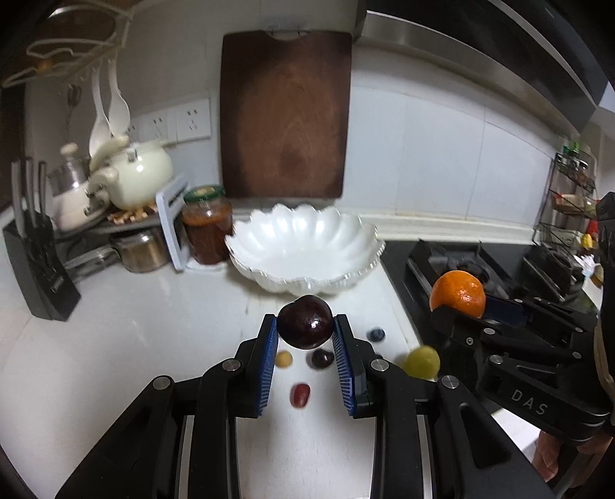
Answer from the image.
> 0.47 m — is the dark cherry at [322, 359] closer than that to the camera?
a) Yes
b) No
a
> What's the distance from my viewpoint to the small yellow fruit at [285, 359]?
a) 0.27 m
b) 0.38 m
a
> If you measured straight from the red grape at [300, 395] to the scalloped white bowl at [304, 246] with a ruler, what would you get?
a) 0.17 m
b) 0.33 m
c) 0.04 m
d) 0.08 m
b
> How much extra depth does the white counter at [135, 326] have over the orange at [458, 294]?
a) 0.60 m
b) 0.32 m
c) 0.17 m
c
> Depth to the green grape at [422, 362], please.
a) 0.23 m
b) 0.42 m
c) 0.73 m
a
